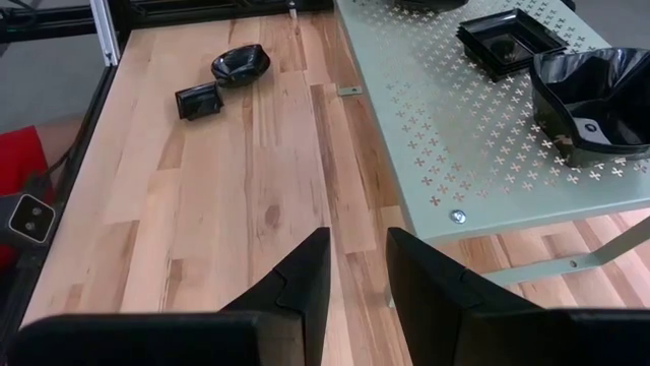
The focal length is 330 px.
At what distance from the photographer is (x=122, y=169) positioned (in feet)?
1.391

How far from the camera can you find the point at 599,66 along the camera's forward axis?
0.766 ft

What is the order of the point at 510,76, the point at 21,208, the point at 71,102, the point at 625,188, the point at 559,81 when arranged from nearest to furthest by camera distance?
the point at 625,188
the point at 559,81
the point at 510,76
the point at 21,208
the point at 71,102

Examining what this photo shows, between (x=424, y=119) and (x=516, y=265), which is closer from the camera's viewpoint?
(x=424, y=119)

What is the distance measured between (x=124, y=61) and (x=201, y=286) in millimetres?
449

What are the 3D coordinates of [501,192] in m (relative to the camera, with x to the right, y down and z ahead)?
(0.110, 0.006, 0.211)

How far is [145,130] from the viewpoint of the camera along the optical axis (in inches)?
18.27

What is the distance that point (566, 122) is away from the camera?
0.199 meters

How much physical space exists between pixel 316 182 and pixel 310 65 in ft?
0.770

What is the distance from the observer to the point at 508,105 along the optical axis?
0.258 meters

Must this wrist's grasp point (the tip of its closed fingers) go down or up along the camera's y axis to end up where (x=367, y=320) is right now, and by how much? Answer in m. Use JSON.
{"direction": "down", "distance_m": 0.112}

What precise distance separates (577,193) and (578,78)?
90 millimetres

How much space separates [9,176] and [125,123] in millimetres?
250

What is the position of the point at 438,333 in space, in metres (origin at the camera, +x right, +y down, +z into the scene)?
(0.022, 0.031, 0.066)

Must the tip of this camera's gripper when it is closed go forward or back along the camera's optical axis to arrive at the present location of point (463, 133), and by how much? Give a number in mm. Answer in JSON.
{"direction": "forward", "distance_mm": 133}

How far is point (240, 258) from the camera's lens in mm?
351

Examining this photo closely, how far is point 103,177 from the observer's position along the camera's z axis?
16.42 inches

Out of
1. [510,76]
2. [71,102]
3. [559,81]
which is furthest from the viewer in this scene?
[71,102]

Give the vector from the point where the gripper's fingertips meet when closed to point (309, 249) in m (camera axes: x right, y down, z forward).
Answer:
(-0.016, -0.001, -0.023)

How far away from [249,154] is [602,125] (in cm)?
36.4

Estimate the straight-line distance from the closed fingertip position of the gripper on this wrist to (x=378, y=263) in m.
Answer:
0.246

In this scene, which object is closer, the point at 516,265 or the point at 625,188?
the point at 625,188

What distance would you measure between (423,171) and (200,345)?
0.672 feet

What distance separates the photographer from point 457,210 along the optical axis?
8.06 inches

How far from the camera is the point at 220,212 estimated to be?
38.4 centimetres

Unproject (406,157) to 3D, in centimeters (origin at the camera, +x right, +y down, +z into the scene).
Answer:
(5.3, -1.8, 23.0)

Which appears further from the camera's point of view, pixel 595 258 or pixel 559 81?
pixel 595 258
